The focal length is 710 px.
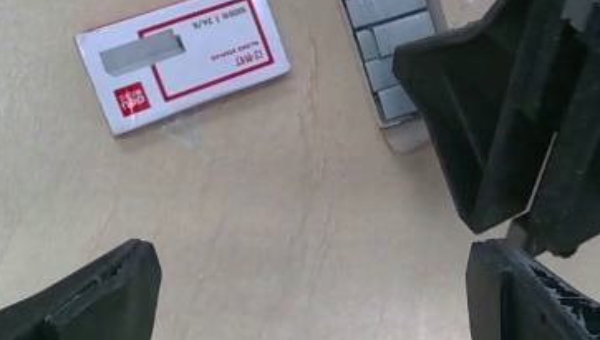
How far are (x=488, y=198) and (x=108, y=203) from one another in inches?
5.47

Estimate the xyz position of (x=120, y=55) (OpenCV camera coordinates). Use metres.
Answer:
(-0.062, -0.040, 0.251)

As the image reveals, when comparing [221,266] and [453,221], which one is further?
[453,221]

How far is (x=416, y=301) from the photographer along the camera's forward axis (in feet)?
0.987

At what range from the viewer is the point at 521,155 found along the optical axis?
7.54 inches

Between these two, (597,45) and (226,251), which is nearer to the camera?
(597,45)

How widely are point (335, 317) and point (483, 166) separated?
4.15 inches

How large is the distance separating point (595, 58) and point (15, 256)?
0.668 feet

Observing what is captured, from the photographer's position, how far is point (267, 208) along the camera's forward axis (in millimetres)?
282

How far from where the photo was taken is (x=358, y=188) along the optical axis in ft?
0.960

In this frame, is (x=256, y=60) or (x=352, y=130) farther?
(x=352, y=130)

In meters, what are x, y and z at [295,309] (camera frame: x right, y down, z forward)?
(-0.001, 0.055, 0.287)

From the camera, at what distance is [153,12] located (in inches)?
9.99

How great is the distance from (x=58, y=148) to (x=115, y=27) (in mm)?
48

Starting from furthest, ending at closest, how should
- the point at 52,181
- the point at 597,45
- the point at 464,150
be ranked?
the point at 52,181 > the point at 464,150 > the point at 597,45

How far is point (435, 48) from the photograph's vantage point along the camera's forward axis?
0.746 feet

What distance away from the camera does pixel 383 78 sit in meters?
0.286

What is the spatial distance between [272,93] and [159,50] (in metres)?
0.049

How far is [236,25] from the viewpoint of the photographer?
0.261 meters

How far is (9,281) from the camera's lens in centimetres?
25.8

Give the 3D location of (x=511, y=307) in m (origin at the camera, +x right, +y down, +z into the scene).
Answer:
(0.036, 0.023, 0.120)

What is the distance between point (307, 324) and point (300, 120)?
81 mm

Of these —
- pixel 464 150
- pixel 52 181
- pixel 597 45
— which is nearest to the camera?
pixel 597 45
